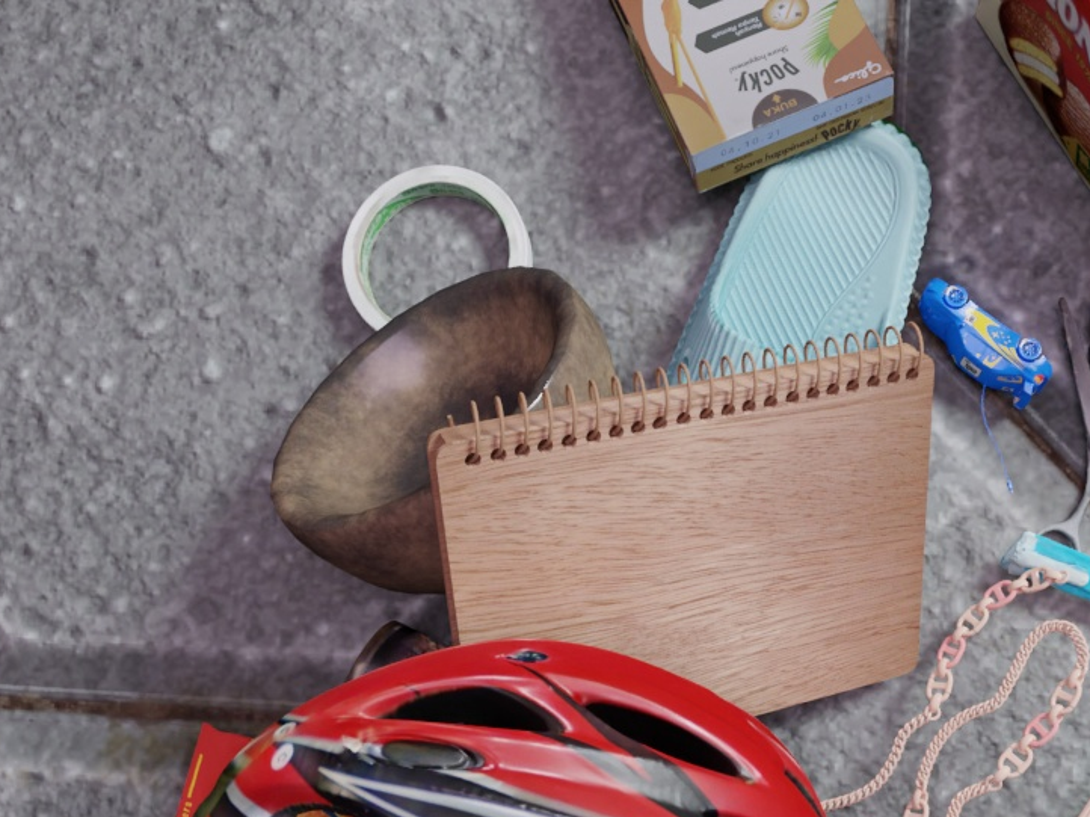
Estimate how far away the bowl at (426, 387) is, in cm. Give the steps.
Edges: (557, 275), (320, 557)
True span ≈ 16.5 cm
Apparent span = √((557 - 320)² + (557 - 275)²) = 368 px
Focal length ≈ 1390 px
Depth = focal length × true span / apparent span = 1390 × 16.5 / 368 = 62.3 cm
